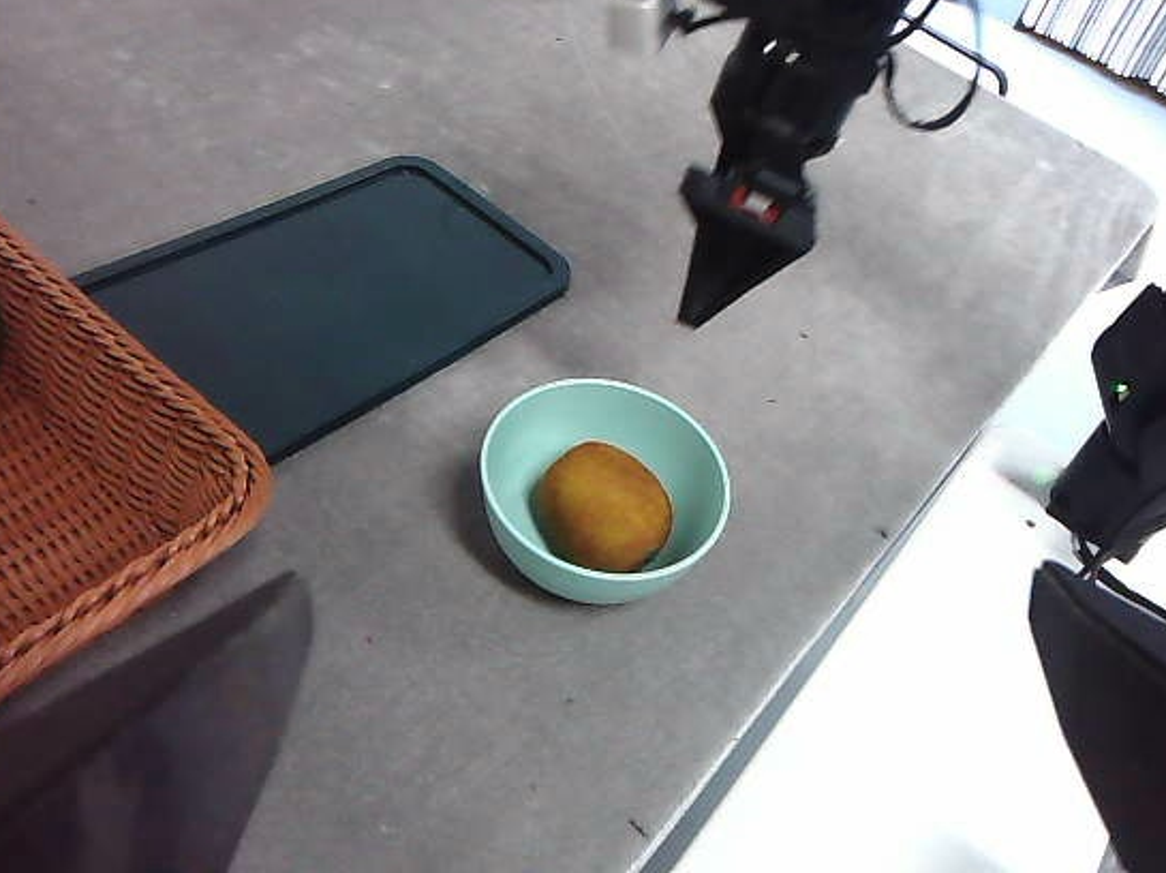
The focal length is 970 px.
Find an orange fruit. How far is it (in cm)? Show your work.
Pixel: (600, 503)
Opposite edges: (553, 462), (650, 559)
Span in the image = √((650 − 553)² + (559 − 462)²) = 137 px
Real span ≈ 6.8 cm
Distance = focal length × real span ÷ span in the image = 970 × 6.8 ÷ 137 = 48.1 cm
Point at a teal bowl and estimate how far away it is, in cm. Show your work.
Pixel: (520, 512)
Opposite edges: (579, 380), (634, 602)
Span in the image = √((634 − 579)² + (602 − 380)²) = 229 px
Real span ≈ 11.9 cm
Distance = focal length × real span ÷ span in the image = 970 × 11.9 ÷ 229 = 50.4 cm
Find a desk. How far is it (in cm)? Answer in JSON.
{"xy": [895, 339], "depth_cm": 68.4}
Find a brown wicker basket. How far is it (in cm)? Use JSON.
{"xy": [93, 467], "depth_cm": 44.4}
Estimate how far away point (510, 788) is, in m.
0.400
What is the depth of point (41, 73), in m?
0.649
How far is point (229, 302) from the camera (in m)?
0.546
